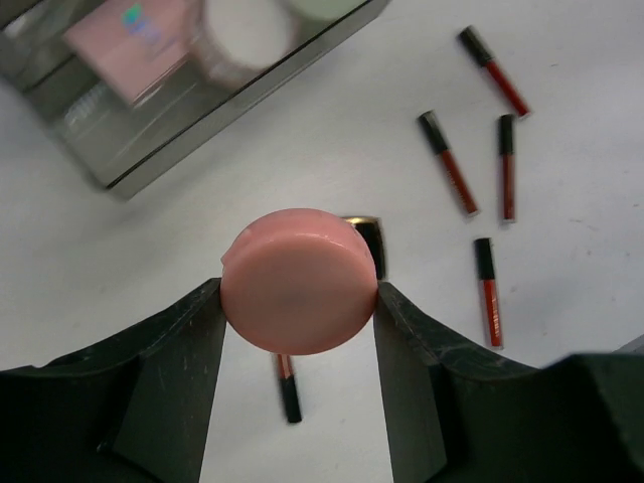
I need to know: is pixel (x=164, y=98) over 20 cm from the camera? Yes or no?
yes

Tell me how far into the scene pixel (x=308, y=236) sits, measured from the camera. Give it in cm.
Somewhere near 12.7 cm.

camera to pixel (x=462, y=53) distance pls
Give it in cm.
About 37.9 cm.

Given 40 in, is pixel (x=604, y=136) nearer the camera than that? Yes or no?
yes

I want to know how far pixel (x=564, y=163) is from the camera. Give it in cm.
The depth is 40.4 cm.

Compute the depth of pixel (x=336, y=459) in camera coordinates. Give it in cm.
Roughly 33.1 cm.

